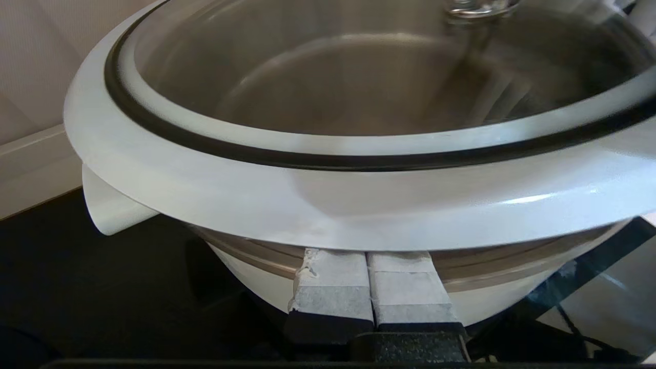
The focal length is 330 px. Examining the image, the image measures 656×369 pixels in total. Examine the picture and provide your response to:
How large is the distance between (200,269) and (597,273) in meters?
0.293

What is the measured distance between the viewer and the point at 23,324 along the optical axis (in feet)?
0.812

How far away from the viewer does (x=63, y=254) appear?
28.7cm

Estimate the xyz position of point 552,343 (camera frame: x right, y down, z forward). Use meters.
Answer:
(0.143, 0.099, 0.211)

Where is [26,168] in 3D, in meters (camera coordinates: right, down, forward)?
(-0.312, -0.021, 0.340)

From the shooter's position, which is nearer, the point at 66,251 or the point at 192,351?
the point at 192,351

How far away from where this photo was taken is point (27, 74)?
31.2 cm

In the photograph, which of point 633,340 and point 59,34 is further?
point 59,34

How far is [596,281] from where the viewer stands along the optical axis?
23.1cm

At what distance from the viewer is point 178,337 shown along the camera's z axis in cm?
22.9

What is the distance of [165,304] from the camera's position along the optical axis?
246 mm

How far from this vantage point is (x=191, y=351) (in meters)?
0.223

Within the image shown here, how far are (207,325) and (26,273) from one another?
0.177 meters

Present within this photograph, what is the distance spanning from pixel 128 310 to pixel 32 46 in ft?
0.846

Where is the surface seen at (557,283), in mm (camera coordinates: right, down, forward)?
(161, 67, 233)

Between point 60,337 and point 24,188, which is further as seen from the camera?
point 24,188

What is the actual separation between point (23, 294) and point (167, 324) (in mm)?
134

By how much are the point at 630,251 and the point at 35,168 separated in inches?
21.22

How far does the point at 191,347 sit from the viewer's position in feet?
0.736

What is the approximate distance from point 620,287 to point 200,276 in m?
0.302

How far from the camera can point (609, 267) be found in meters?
0.236
